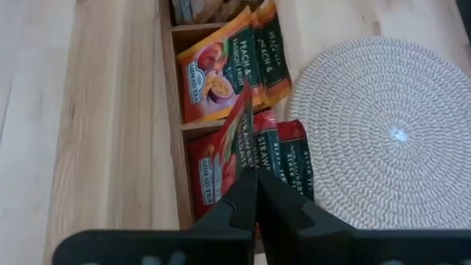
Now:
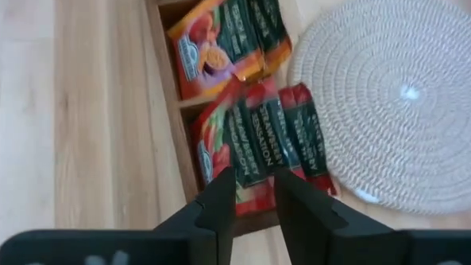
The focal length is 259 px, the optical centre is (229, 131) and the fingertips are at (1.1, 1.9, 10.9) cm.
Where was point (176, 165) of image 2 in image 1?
[172, 182]
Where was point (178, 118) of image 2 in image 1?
[179, 139]
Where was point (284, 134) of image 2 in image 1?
[278, 164]
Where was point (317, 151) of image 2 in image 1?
[306, 186]
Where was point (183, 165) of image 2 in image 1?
[179, 182]
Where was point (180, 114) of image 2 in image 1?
[182, 136]
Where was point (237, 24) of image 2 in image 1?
[243, 58]
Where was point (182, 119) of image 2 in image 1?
[183, 141]
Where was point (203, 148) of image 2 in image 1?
[208, 164]
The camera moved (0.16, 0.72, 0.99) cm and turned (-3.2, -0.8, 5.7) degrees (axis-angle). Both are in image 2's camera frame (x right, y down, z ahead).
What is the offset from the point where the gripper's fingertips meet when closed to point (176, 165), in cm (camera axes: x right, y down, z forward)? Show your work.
In image 1: (172, 182)
Lens distortion: small
Corrected for the turn = (172, 182) rotated by (3.2, 0.8, -5.7) degrees = (181, 172)
Disparity in y = 172 - 165 = 7 px, too small to triangulate
Depth ~ 20.2 cm
Right of the camera = (x - centre x) * depth / focal length = (176 - 229) * 20.2 / 259 = -4.1 cm
Down from the camera = (y - centre y) * depth / focal length = (165 - 131) * 20.2 / 259 = 2.7 cm
From the fingertips = (right, down, depth) - fingertips = (-4.1, 2.7, 20.2) - (1.1, 1.9, 10.9) = (-5.2, 0.8, 9.3) cm
Between the fingers? no
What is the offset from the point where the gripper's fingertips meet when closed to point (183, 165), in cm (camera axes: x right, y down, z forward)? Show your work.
In image 1: (179, 182)
Lens distortion: small
Corrected for the turn = (179, 182) rotated by (3.2, 0.8, -5.7) degrees = (188, 171)
Disparity in y = 171 - 165 = 6 px, too small to triangulate
Depth ~ 15.6 cm
Right of the camera = (x - centre x) * depth / focal length = (183 - 229) * 15.6 / 259 = -2.8 cm
Down from the camera = (y - centre y) * depth / focal length = (165 - 131) * 15.6 / 259 = 2.0 cm
From the fingertips = (right, down, depth) - fingertips = (-2.8, 2.0, 15.6) - (1.1, 1.9, 10.9) = (-3.9, 0.1, 4.7) cm
Between the fingers? no
